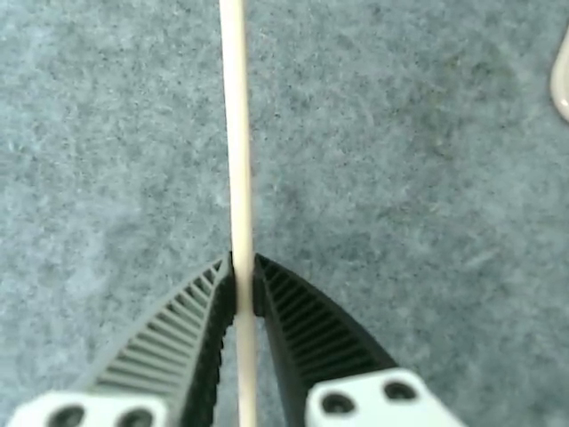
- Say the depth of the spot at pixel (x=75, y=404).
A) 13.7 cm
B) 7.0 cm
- B
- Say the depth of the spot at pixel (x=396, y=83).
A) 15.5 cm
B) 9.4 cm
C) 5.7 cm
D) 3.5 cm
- A
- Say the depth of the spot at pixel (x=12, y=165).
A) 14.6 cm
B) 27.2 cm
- A
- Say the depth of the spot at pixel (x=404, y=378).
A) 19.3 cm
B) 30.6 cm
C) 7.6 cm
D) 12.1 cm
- C
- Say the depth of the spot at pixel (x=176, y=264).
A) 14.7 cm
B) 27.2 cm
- A
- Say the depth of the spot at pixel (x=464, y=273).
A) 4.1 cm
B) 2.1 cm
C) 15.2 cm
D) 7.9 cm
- C
